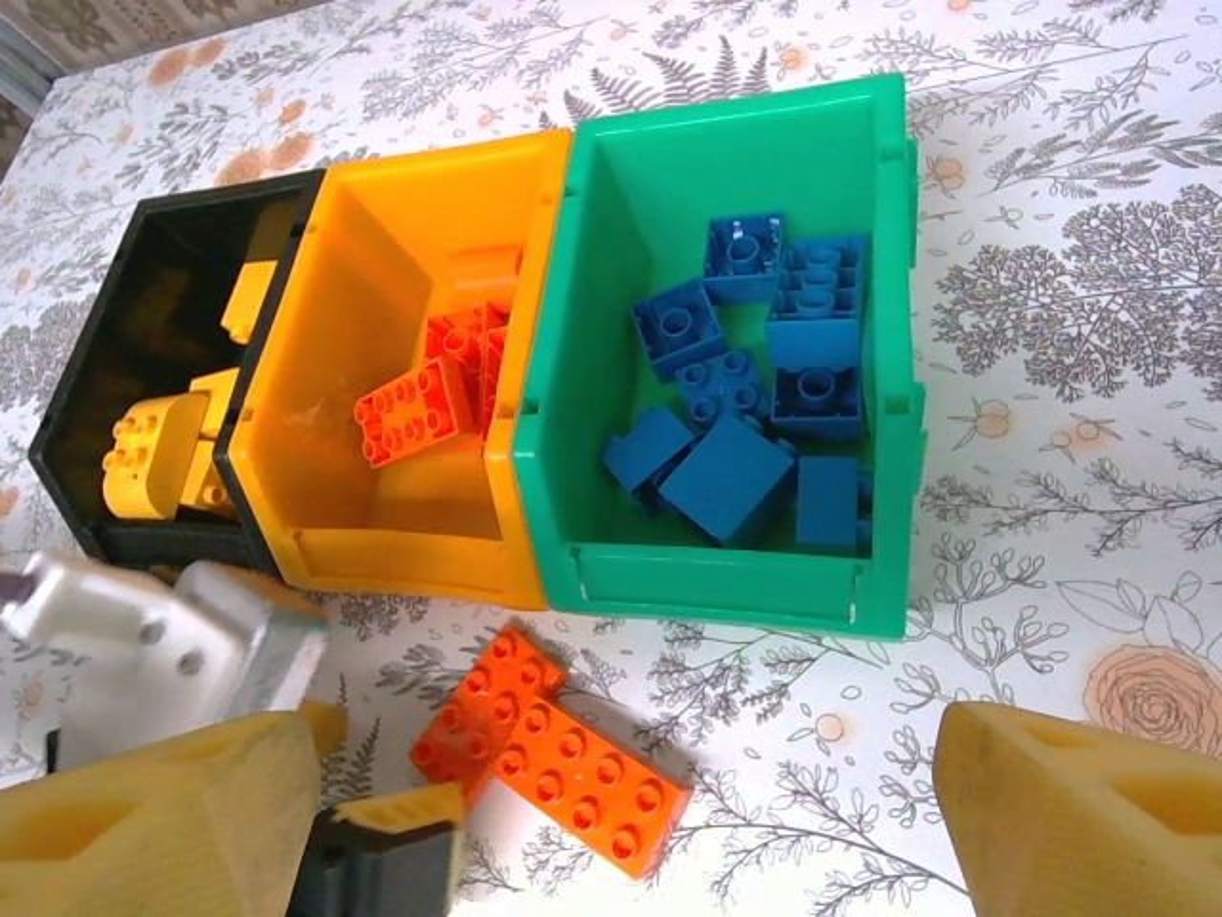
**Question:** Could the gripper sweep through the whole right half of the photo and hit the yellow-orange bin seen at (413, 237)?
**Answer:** no

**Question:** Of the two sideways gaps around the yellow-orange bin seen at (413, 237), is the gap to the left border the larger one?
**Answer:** no

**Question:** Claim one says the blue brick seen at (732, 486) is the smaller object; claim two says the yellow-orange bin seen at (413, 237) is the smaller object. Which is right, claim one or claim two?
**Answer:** claim one

